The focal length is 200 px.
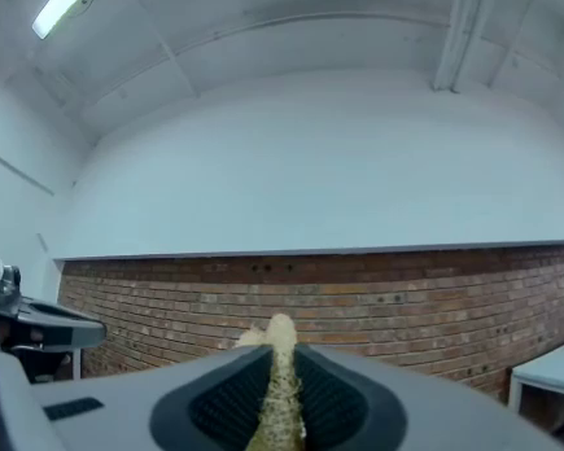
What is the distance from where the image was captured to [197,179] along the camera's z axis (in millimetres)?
1183

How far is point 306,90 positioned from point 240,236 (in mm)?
1254

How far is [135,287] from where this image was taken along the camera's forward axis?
111.3 centimetres

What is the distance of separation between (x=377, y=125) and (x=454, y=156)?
51.1cm

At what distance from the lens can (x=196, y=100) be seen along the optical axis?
164.2cm

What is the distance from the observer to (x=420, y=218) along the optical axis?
825mm

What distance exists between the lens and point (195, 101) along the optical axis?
163.8 cm

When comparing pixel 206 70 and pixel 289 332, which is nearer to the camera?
pixel 289 332

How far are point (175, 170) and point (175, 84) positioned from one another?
104.3 centimetres

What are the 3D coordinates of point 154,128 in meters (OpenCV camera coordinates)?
(-1.203, -0.942, 1.611)

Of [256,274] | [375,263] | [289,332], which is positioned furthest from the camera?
[256,274]

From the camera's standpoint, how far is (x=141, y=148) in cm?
152.7

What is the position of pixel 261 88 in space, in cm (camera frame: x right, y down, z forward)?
(-17.7, -115.8, 149.4)

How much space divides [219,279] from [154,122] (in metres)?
1.747

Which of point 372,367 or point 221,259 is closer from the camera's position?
point 372,367

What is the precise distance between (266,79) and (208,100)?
550 mm

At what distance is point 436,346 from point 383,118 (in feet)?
4.447

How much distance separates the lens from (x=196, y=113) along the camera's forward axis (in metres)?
1.533

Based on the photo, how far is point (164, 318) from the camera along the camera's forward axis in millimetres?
985

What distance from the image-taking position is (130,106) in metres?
1.686

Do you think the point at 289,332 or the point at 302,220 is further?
the point at 302,220

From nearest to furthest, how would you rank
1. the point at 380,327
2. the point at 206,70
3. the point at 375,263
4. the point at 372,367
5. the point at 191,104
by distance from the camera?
the point at 372,367
the point at 380,327
the point at 375,263
the point at 206,70
the point at 191,104

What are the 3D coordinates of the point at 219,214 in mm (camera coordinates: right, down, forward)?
(-336, -63, 1034)
